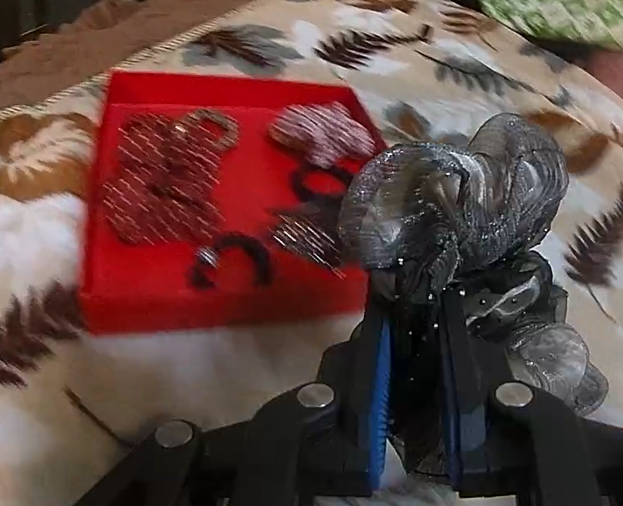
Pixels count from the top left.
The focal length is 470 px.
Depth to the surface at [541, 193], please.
124 mm.
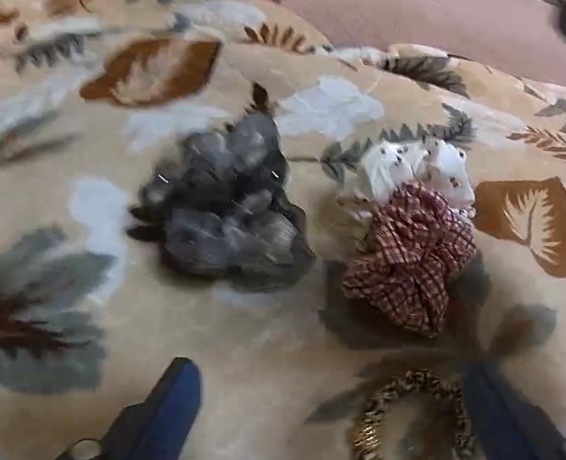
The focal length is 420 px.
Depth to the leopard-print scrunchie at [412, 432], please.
170 mm.
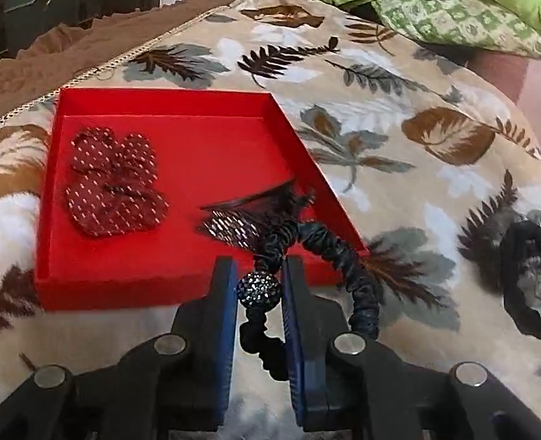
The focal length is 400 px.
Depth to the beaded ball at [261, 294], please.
122 mm.
